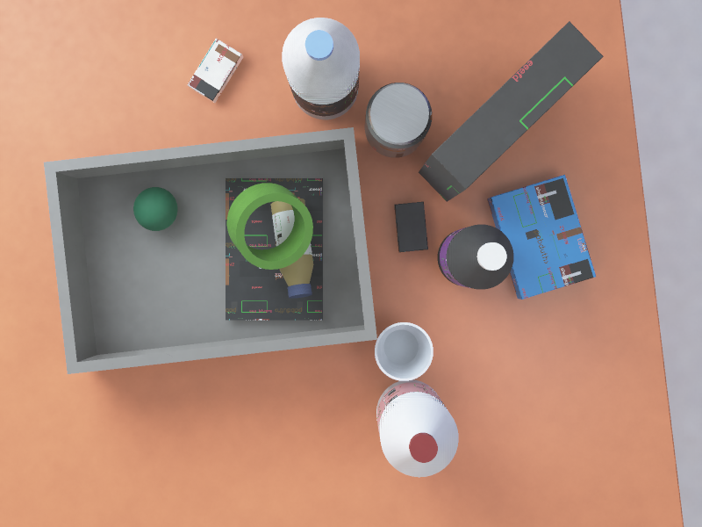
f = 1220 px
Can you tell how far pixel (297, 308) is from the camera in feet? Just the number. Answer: 5.2
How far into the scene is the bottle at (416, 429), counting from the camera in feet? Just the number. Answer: 4.4
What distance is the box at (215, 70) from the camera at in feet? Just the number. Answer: 5.2
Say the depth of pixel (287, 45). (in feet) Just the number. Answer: 4.5
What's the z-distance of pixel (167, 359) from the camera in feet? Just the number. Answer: 4.9
